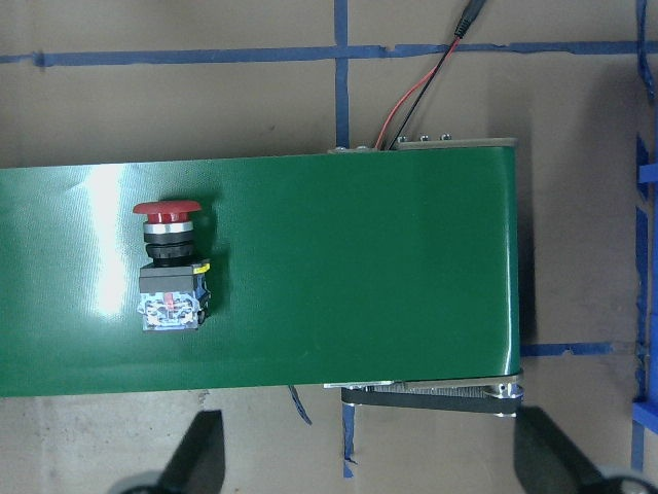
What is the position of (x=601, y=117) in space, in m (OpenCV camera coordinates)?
(0.214, -0.102, 0.378)

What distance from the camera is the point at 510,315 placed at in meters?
0.315

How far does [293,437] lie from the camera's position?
0.393 m

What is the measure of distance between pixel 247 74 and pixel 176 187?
0.122m

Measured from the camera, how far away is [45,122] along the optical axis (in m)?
0.376

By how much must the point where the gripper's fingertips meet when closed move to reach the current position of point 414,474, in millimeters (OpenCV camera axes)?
(57, 131, 235)

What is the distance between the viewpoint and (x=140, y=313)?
1.027 ft

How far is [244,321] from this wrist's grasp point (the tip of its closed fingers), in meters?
0.168

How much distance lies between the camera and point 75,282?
12.29 inches

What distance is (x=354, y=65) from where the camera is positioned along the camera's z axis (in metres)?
0.374

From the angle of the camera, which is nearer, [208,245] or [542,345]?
[208,245]

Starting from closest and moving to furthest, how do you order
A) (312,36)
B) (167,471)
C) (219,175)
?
1. (167,471)
2. (219,175)
3. (312,36)

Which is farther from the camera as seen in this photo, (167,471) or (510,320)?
(510,320)

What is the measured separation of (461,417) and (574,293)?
0.446 ft

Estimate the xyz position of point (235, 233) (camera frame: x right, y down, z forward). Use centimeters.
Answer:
(-6.2, -0.9, 31.1)

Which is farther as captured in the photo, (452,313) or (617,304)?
(617,304)

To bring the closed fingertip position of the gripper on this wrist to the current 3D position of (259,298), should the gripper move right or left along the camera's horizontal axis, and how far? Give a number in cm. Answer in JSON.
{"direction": "left", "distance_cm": 5.9}

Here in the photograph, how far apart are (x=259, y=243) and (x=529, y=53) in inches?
10.22

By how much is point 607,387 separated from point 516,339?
5.47 inches

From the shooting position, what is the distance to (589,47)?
37.4cm

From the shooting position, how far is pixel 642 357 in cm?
38.8

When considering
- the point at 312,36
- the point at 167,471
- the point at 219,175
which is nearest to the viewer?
the point at 167,471

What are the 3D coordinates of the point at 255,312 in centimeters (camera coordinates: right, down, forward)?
(-5.0, 4.3, 31.3)

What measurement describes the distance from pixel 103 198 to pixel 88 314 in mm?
77

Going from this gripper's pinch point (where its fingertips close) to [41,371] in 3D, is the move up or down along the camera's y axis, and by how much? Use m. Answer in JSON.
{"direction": "down", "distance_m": 0.024}

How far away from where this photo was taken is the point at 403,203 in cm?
31.0
